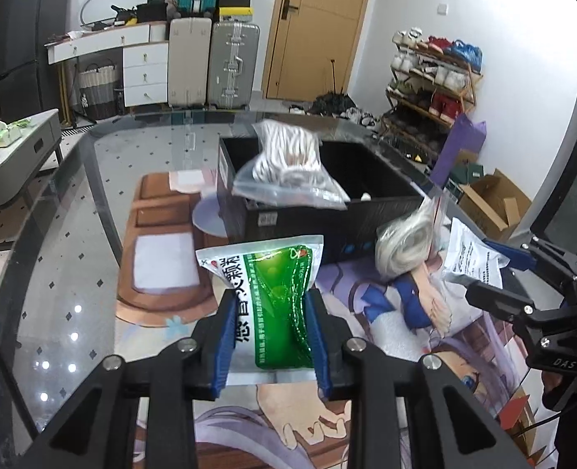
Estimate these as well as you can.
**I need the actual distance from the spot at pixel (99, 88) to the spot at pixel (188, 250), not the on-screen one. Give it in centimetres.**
202.8 cm

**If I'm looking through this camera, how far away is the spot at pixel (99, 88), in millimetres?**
1282 mm

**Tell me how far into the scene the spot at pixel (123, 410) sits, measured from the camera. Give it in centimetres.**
4.9 cm

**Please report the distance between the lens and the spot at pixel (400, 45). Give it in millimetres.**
1364 mm

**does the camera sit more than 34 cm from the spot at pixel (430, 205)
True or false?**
false

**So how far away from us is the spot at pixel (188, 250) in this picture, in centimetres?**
21.7 cm

